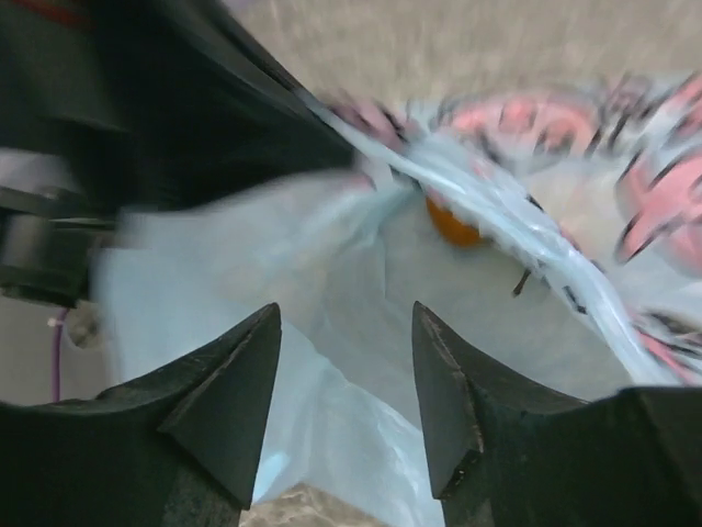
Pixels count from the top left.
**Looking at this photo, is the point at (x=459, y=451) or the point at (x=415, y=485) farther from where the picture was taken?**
the point at (x=415, y=485)

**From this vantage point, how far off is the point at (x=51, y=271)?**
0.314 metres

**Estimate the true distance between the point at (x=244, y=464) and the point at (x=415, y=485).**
0.231 metres

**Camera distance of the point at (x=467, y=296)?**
0.324 metres

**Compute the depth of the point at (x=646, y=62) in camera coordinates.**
0.327 metres

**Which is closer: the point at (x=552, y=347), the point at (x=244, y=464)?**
the point at (x=244, y=464)

